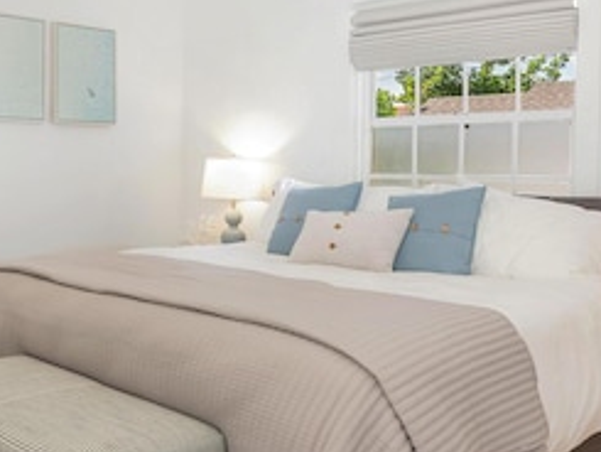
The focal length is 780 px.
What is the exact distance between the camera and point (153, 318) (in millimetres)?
2165

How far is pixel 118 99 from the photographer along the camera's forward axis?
15.2ft

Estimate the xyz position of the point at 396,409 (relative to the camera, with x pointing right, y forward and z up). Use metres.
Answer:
(0.19, 1.79, -0.38)

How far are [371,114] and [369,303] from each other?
215 centimetres

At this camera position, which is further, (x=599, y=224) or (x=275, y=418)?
(x=599, y=224)

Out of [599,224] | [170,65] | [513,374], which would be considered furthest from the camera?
[170,65]

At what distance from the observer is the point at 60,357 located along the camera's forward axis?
7.58ft

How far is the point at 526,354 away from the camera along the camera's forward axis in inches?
89.9

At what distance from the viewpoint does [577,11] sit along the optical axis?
3.60 m

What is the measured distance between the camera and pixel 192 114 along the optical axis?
5.01m

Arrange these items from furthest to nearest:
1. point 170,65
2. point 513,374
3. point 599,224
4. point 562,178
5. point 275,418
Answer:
point 170,65 > point 562,178 > point 599,224 > point 513,374 > point 275,418

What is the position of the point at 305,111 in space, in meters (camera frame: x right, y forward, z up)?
(0.01, 4.46, 0.65)

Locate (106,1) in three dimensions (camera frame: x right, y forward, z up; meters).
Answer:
(-1.17, 4.52, 1.37)

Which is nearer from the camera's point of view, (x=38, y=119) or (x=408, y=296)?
(x=408, y=296)

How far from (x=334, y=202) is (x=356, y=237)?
0.41 m

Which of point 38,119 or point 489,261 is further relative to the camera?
point 38,119

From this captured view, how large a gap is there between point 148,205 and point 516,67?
2261 millimetres

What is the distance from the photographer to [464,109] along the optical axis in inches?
161

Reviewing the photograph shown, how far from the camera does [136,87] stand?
476 centimetres

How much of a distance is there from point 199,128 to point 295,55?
86 centimetres

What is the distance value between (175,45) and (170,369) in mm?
3401

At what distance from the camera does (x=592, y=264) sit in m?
3.08

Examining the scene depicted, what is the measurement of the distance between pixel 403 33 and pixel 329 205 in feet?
3.41
